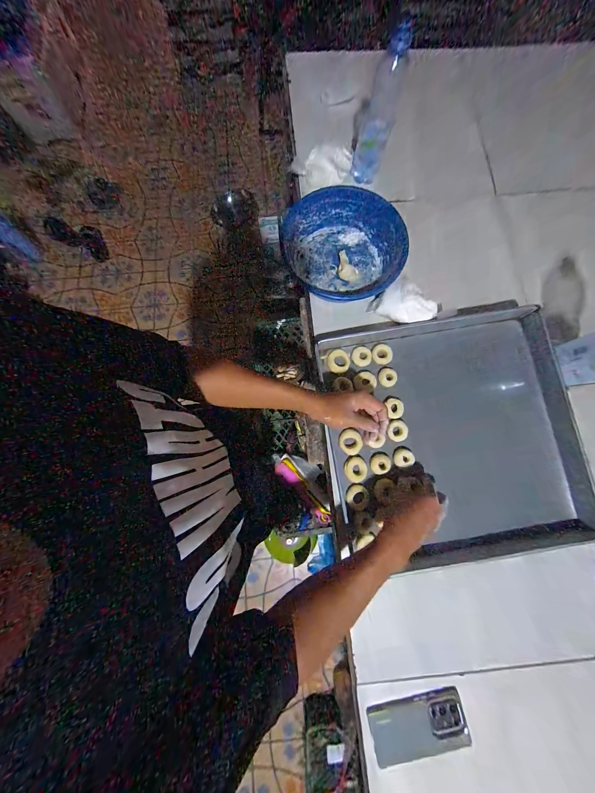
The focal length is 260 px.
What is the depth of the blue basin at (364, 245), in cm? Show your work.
Opposite edges: (280, 243), (409, 243)
Physical size parallel to the image plane ≈ 29.1 cm
Size in pixels = 409 - 280 = 129 px
Distance from the camera = focal length * physical size / size in pixels = 260 * 29.1 / 129 = 58.7 cm
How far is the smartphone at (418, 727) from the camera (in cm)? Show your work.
Opposite edges: (372, 739), (465, 716)
Physical size parallel to the image plane ≈ 16.5 cm
Size in pixels = sqrt((465 - 372)^2 + (739 - 716)^2) = 96 px
Distance from the camera = focal length * physical size / size in pixels = 260 * 16.5 / 96 = 44.7 cm
